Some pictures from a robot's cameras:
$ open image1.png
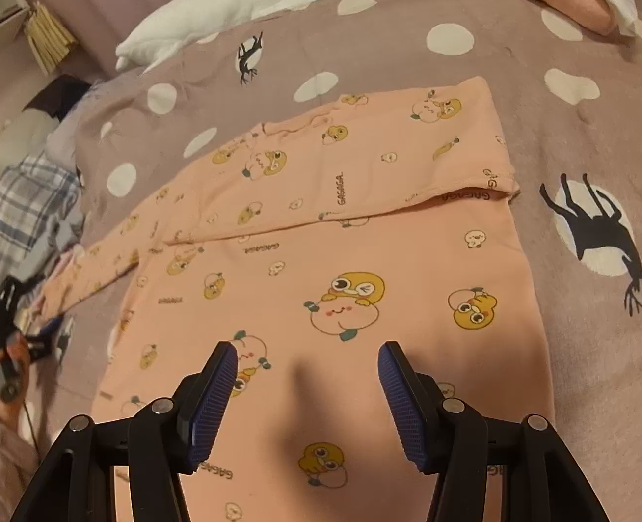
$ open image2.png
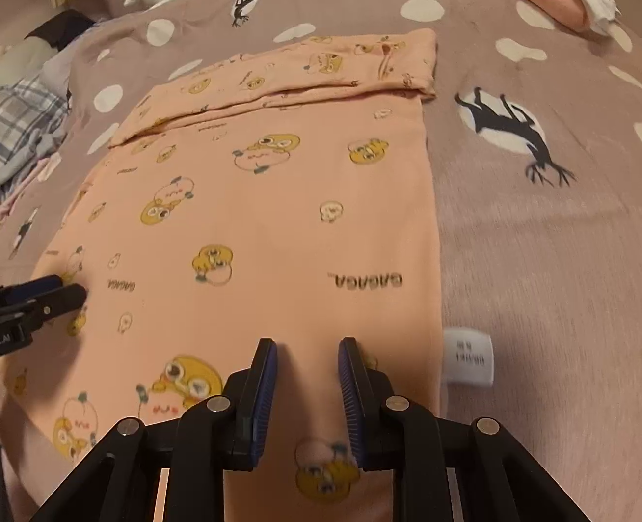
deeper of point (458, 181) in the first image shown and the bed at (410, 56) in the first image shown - The bed at (410, 56) in the first image shown
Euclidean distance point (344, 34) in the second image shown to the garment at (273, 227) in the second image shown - 0.343 metres
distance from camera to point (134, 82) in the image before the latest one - 0.476 metres
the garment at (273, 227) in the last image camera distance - 0.161 metres
